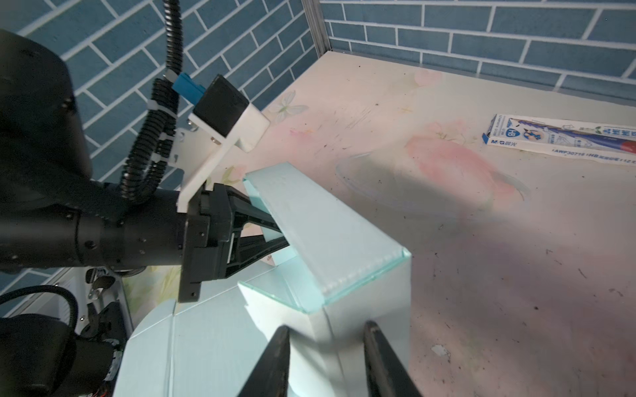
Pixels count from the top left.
Prompt: Distance of pixel (448, 65) from the lens? [cm] Number only.
Response: 47.7

Prompt: Camera-to-raised back wall near (330, 224) range? [cm] Number only.
Response: 11.2

Prompt: Distance of pixel (558, 277) from the lens? [cm] Number only.
Response: 23.8

Prompt: Pixel (558, 277) to the raised back wall near (330, 224), how far? [cm] Number only.
Response: 28.3

